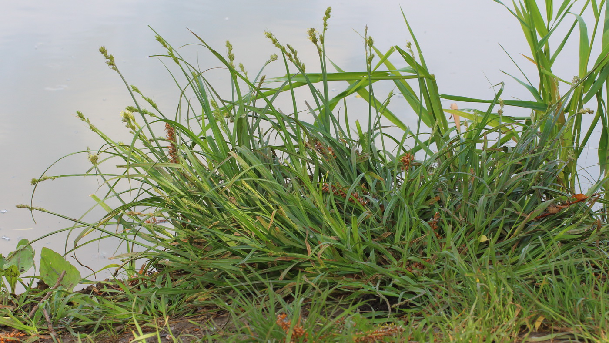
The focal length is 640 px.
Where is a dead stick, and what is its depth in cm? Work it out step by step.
Pixel: (47, 294)
Opposite edges: (28, 317), (65, 271)
Size in the image = √((65 - 28)² + (317 - 271)²) = 59 px
Physical size ≈ 9.6 cm
Depth = focal length × physical size / size in the image = 640 × 9.6 / 59 = 104.1 cm
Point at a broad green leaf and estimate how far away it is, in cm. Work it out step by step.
Pixel: (56, 269)
Opposite edges: (40, 255), (76, 284)
Size in the image = √((76 - 40)² + (284 - 255)²) = 46 px
Physical size ≈ 7.8 cm
Depth = focal length × physical size / size in the image = 640 × 7.8 / 46 = 108.5 cm
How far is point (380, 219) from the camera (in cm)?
103.6
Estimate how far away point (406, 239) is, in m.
0.980
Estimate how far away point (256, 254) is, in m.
0.987
